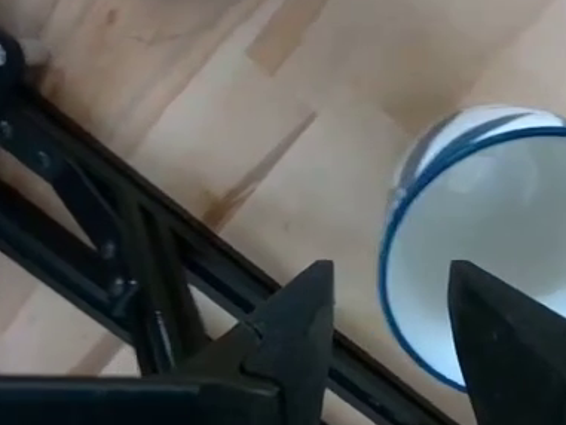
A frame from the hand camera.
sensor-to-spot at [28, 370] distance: 32.7 cm
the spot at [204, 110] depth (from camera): 24.0 cm
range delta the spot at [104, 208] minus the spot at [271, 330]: 15.2 cm
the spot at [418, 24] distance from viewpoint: 20.3 cm
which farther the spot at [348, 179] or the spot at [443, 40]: the spot at [348, 179]
